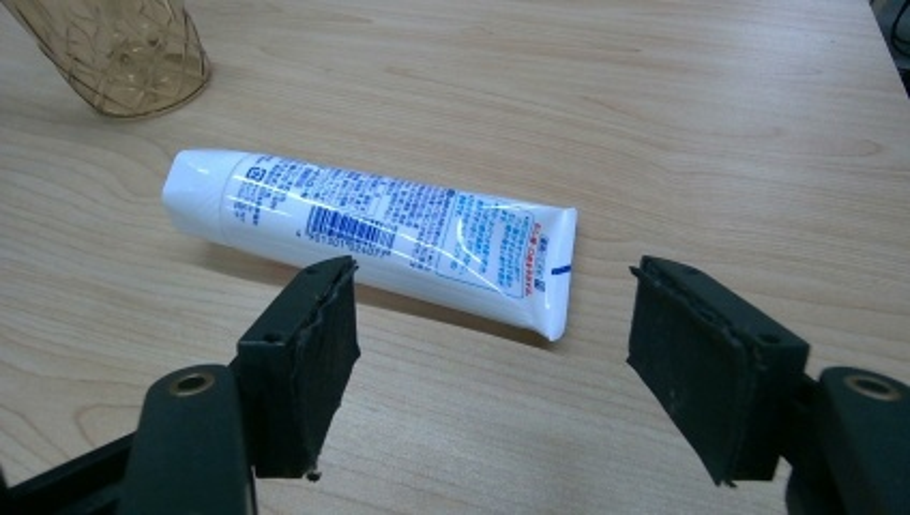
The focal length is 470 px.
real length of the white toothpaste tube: 15 cm
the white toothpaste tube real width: 4 cm
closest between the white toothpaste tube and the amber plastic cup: the white toothpaste tube
